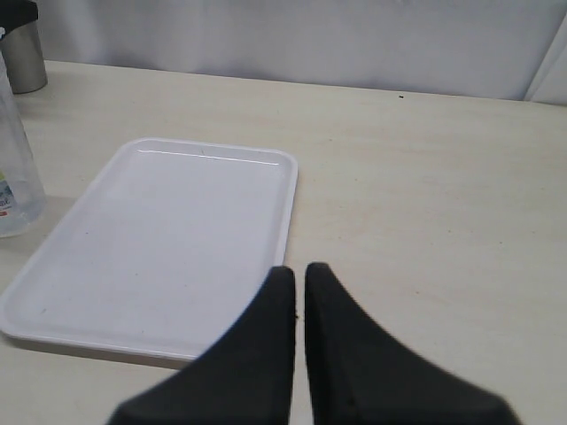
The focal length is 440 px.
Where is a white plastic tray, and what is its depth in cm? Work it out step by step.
Location: (168, 245)
Opposite edges: (52, 232), (282, 262)
Size in pixels = √((282 - 52)² + (262 - 232)²) = 232 px
Real size ≈ 20.7 cm
Depth = focal length × real size / size in pixels = 440 × 20.7 / 232 = 39.3 cm
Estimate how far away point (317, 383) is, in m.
0.092
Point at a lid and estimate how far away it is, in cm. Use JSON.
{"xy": [20, 15], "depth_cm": 54.7}
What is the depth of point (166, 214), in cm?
42.9
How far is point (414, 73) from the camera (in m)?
0.666
